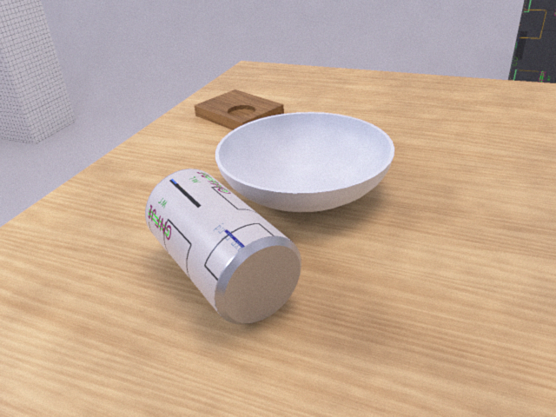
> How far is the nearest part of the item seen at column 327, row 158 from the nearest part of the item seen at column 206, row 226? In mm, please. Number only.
13
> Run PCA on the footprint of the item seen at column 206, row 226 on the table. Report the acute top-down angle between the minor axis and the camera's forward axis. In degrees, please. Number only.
56
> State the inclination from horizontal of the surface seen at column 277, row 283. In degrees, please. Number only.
90
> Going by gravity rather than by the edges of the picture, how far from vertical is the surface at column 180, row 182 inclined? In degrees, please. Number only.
80
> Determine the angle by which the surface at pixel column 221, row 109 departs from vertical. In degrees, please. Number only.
90
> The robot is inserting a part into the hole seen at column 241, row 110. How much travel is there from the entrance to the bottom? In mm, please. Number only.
6
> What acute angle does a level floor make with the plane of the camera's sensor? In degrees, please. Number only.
57
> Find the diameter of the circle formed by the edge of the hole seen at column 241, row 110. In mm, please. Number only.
35
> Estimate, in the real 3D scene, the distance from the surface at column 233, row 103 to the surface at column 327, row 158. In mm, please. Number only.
182
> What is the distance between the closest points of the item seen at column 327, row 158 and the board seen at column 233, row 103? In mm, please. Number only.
68
